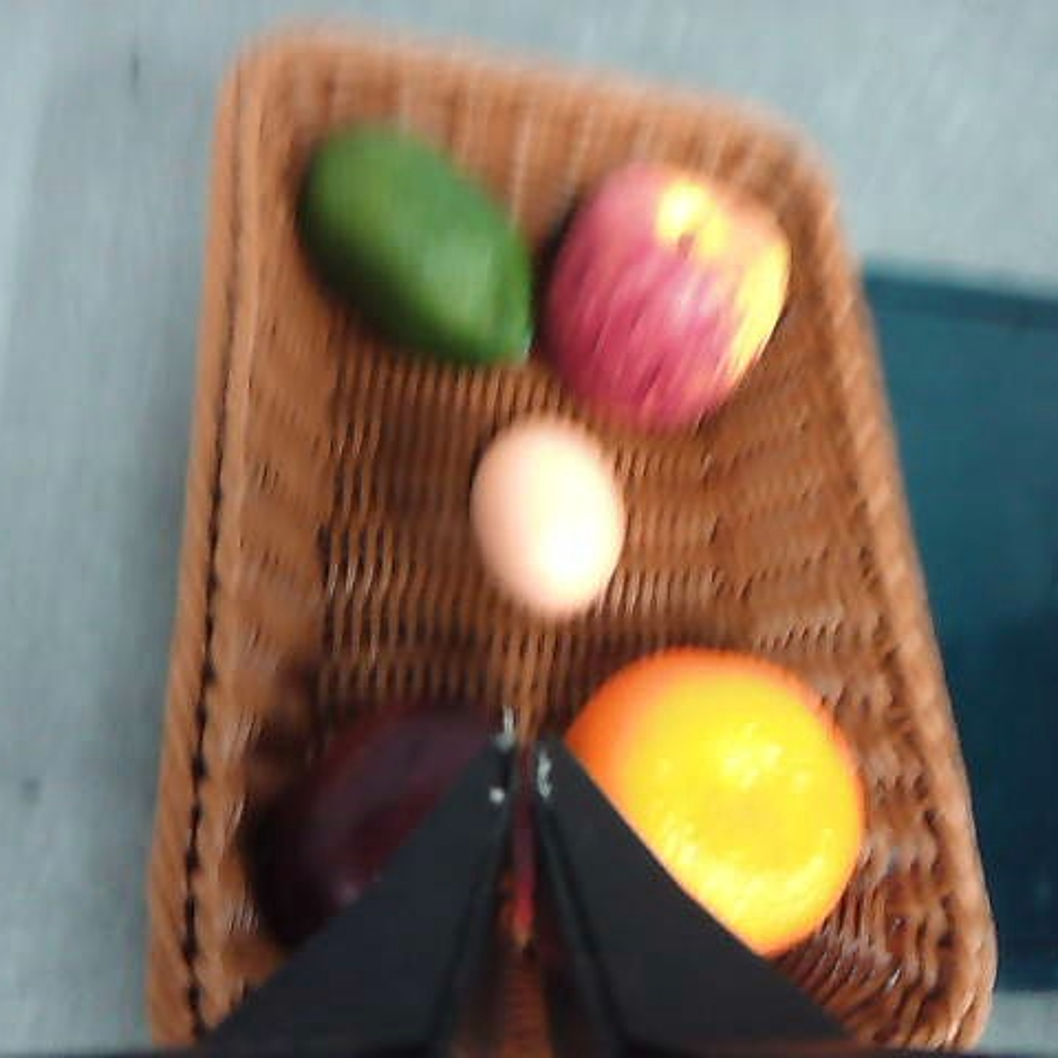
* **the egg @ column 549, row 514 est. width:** 4 centimeters.
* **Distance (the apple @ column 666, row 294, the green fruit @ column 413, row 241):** 7 centimeters.
